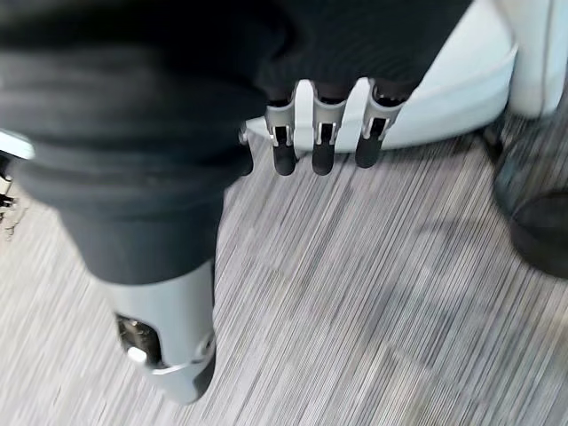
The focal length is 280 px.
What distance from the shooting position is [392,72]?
7.2 centimetres

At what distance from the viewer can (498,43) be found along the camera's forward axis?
0.314 metres

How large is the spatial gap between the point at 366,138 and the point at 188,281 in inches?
5.22

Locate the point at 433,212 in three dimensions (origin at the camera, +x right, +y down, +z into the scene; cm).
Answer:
(35.0, -2.9, 60.5)

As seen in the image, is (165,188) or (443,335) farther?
(443,335)

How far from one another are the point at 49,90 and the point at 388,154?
759mm

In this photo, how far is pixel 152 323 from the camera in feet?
0.212

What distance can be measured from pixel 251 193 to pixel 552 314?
31.54 inches

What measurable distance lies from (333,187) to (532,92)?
452 millimetres

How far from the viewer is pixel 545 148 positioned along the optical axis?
0.508m

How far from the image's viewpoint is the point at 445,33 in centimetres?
6.6

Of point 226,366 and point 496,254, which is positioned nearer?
point 496,254

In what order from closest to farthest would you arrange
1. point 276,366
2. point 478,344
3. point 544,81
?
point 544,81 → point 478,344 → point 276,366

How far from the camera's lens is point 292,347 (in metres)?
0.712

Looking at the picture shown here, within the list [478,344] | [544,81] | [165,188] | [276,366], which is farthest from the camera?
[276,366]

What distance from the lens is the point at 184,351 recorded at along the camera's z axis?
0.243 feet

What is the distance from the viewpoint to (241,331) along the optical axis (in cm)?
82.7

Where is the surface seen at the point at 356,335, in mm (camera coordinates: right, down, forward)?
(191, 245, 628)

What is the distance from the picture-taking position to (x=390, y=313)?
23.61 inches

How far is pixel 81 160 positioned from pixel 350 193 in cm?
74.1

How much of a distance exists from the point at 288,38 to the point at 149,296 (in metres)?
0.062

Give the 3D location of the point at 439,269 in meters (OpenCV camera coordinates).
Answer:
(0.342, 0.088, 0.569)

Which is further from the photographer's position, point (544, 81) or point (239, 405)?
point (239, 405)
